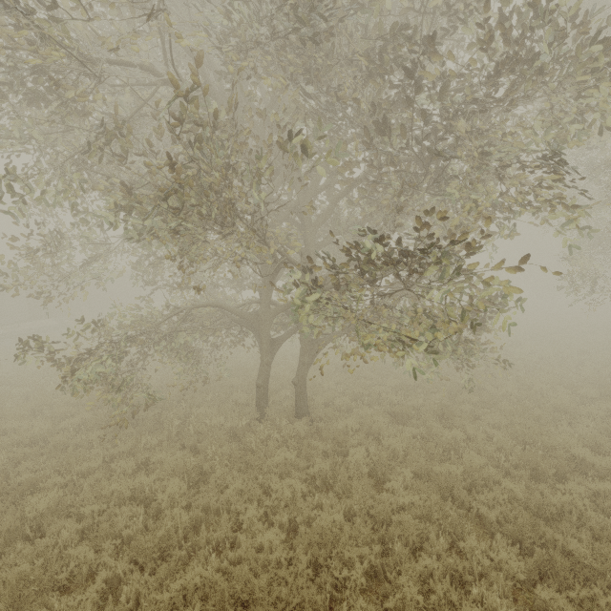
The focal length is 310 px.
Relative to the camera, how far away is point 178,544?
5637mm

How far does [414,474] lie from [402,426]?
200 cm

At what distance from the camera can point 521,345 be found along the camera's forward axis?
59.7ft

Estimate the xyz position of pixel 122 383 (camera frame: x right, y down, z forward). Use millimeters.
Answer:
(-4766, 2029, 7965)

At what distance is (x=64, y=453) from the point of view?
8109 millimetres

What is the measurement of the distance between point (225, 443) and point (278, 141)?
752cm

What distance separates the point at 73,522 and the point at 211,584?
3.15 m

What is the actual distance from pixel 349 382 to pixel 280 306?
194 inches

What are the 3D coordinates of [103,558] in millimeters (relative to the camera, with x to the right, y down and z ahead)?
(-3426, 4301, 5184)

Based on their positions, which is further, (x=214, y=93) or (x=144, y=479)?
(x=214, y=93)

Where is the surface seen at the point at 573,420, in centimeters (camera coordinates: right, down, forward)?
(828, 356, 945)

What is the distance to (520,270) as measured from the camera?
4.08 m

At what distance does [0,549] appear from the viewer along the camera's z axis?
5414mm

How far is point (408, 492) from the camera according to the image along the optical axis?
6727 millimetres

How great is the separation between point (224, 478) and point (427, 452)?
507 centimetres

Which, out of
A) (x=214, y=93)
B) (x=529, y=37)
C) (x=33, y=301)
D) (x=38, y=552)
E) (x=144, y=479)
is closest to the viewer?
(x=529, y=37)

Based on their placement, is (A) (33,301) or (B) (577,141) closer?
(B) (577,141)

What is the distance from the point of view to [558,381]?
12305 mm

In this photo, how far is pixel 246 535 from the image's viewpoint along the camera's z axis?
5.70m

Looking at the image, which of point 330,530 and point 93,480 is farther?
point 93,480

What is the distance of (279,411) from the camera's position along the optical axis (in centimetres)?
1035

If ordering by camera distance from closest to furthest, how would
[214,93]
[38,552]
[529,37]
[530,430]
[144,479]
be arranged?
1. [529,37]
2. [38,552]
3. [144,479]
4. [214,93]
5. [530,430]
